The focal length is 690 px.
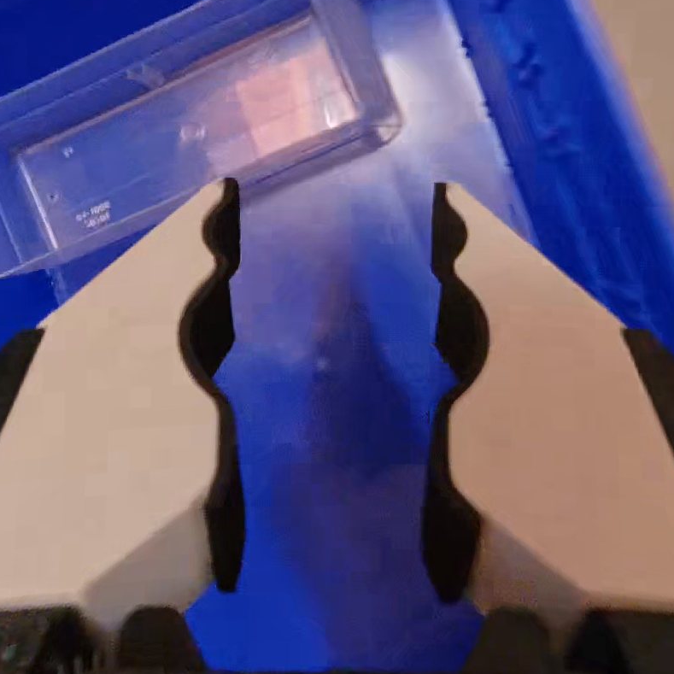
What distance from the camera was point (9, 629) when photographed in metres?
0.064

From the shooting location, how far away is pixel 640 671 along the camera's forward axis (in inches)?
2.41

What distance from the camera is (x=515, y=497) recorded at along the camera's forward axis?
74 millimetres

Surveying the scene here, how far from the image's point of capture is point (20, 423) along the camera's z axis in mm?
82

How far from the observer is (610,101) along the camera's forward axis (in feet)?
0.474

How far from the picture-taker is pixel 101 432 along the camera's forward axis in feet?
0.265

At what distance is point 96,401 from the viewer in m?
0.084
